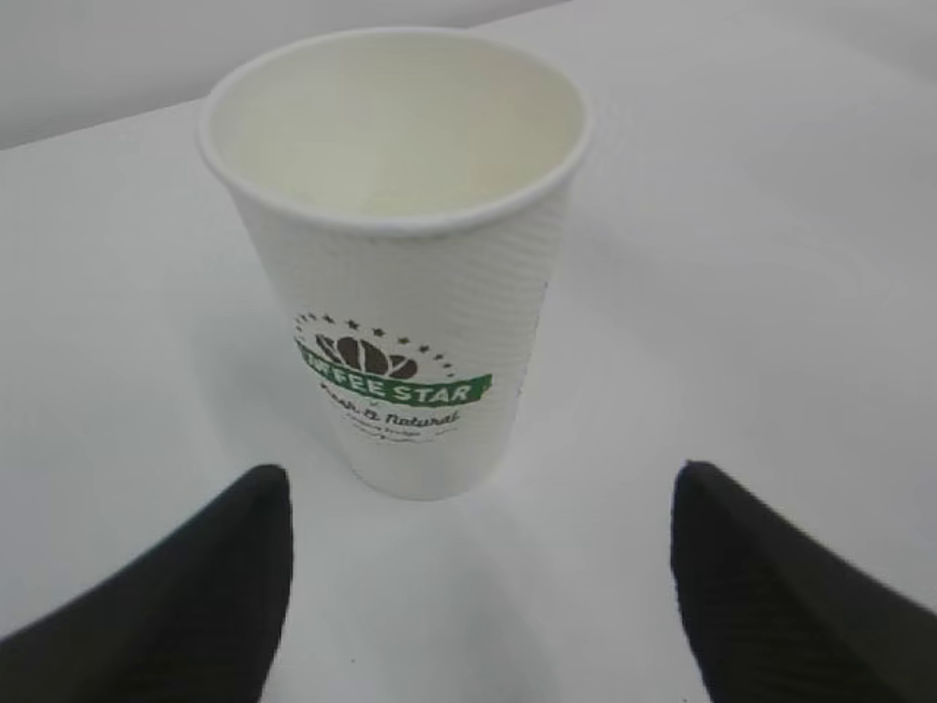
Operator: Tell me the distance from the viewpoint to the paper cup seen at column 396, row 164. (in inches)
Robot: approx. 8.3 inches
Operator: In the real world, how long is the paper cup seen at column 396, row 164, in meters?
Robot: approx. 0.105 meters
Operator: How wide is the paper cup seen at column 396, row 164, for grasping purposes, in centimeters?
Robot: approx. 7.3 centimeters
